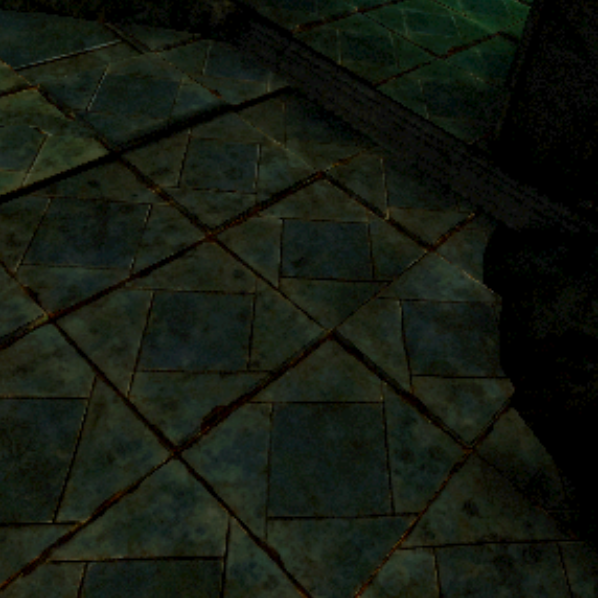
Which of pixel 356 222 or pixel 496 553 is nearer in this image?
pixel 496 553

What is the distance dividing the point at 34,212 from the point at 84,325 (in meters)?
0.76

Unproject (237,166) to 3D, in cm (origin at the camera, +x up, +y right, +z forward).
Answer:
(76, -34, 380)

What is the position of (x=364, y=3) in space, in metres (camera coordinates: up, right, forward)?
(2.38, 0.51, 5.04)

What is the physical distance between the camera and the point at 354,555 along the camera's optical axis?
2.51 metres

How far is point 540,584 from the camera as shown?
96.6 inches

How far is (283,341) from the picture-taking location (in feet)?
10.1

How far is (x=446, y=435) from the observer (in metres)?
2.83

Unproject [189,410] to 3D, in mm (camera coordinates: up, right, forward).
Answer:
(-402, -404, 2826)

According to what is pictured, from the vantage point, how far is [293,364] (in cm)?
302

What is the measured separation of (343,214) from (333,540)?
1.71 metres

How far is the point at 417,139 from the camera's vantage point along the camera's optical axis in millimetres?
4006

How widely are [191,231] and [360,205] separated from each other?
925 millimetres

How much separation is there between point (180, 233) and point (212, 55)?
1743 millimetres

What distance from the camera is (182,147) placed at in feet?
12.7

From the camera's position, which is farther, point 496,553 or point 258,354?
point 258,354

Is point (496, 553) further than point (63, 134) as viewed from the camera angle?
No

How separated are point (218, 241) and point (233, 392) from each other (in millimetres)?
855

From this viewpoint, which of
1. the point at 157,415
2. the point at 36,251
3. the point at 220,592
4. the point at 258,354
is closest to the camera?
the point at 220,592

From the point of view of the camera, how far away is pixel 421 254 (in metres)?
3.51

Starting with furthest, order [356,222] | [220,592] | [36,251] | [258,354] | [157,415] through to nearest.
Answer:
1. [356,222]
2. [36,251]
3. [258,354]
4. [157,415]
5. [220,592]

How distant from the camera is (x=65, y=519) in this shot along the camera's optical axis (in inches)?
99.9

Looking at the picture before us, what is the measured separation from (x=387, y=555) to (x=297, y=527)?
0.32m
